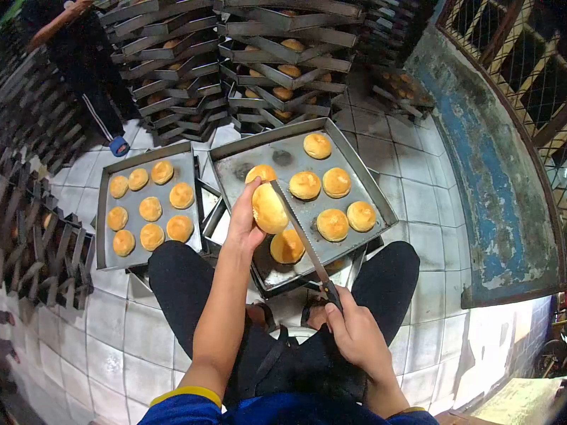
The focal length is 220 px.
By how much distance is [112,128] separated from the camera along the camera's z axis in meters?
1.122

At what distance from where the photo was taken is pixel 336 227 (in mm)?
591

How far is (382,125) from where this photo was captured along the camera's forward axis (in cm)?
143.8

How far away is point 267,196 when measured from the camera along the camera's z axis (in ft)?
1.248

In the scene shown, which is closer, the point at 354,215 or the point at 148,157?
the point at 354,215

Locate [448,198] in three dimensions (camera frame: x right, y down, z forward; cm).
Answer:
(117.0, -10.2, 124.4)

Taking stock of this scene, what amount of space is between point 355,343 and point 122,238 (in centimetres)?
77.0

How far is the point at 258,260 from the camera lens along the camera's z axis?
583mm

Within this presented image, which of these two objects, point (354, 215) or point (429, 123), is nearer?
point (354, 215)

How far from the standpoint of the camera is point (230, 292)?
1.201 ft

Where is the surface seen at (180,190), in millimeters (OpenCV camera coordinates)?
(-359, -77, 714)

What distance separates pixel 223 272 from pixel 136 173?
0.634 m

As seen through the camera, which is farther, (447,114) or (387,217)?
(447,114)

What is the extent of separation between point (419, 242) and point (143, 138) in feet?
5.992

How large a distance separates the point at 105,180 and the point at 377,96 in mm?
1858

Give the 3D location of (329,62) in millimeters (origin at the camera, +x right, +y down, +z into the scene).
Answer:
(181, -572, 690)

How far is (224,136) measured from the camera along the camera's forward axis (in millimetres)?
1198

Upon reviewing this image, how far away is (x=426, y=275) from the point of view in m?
1.038

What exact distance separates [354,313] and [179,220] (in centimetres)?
61.3

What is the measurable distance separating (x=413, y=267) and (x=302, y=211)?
1.159 ft

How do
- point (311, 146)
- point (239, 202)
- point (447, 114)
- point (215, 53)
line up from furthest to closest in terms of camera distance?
point (447, 114)
point (215, 53)
point (311, 146)
point (239, 202)

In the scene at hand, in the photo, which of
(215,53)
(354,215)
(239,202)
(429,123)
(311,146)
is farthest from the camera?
(429,123)

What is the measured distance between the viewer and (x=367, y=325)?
279 millimetres
